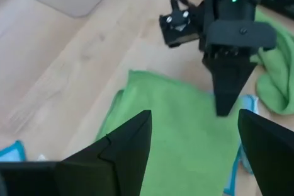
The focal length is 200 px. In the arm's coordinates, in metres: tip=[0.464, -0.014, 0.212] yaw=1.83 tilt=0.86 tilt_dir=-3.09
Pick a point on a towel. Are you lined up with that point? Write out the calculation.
Towel: pixel (163, 120)
Spot straight below the gripper: (153, 163)
Offset right in the picture ≈ 0.010 m
Offset up in the picture ≈ 0.055 m
Picture right, in the arm's axes = (cos(yaw), sin(yaw)) = (cos(1.83), sin(1.83)) = (-0.256, 0.967)
Picture up, in the arm's axes = (-sin(yaw), cos(yaw)) = (-0.967, -0.256)
Move = offset right × picture right + offset up × picture up = 0.010 × (-0.256, 0.967) + 0.055 × (-0.967, -0.256) = (-0.056, -0.004) m
Goal = tip + move = (0.464, -0.014) + (-0.056, -0.004) = (0.408, -0.018) m
Length of the move = √((-0.056)² + (-0.004)²) = 0.056 m
Lined up (within 0.02 m)? 0.056 ≥ 0.02, so no
